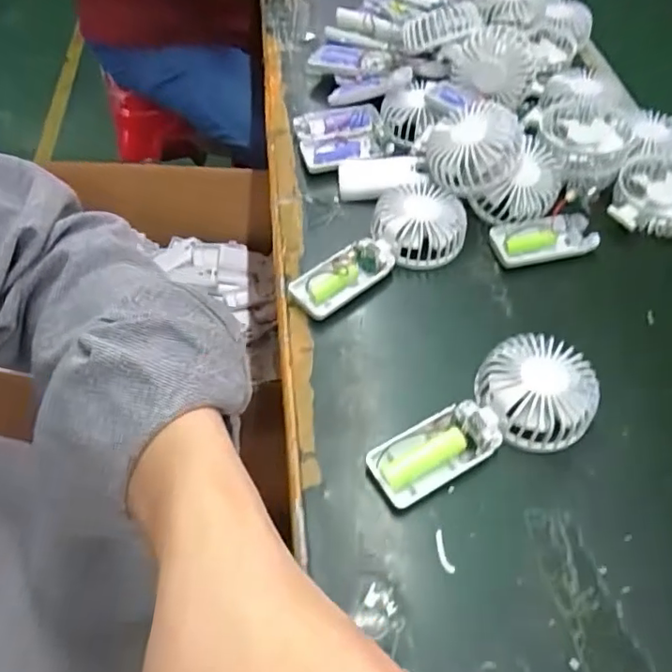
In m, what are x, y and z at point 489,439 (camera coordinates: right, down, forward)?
(0.110, 0.074, 0.412)

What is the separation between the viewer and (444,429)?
1.369 ft

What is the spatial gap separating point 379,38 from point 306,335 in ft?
1.305

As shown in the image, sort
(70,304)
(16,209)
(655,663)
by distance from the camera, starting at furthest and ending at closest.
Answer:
(655,663) > (16,209) > (70,304)

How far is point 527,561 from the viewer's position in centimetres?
38.0

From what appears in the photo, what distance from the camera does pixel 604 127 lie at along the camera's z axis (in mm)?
571

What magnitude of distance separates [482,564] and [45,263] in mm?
317

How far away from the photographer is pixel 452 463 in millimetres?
407

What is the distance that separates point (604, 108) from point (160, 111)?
0.749 metres

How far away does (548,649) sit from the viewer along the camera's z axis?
0.351m

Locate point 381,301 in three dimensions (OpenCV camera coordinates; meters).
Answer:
(0.040, -0.030, 0.506)

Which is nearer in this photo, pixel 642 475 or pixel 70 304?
pixel 70 304

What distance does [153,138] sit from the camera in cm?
108.1

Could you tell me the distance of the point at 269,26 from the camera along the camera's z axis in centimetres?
73.0

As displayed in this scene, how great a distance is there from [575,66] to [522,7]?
96mm

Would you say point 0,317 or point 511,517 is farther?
point 511,517

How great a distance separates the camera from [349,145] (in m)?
0.588

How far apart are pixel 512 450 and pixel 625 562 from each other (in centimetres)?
9.9

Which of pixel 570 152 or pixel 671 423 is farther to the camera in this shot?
pixel 570 152

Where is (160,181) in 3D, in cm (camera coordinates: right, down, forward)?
(-28.9, -25.5, 95.0)

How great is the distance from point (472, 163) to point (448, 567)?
33.8 cm

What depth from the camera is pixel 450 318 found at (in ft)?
1.612

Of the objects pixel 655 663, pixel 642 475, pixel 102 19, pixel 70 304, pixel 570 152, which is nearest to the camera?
pixel 70 304
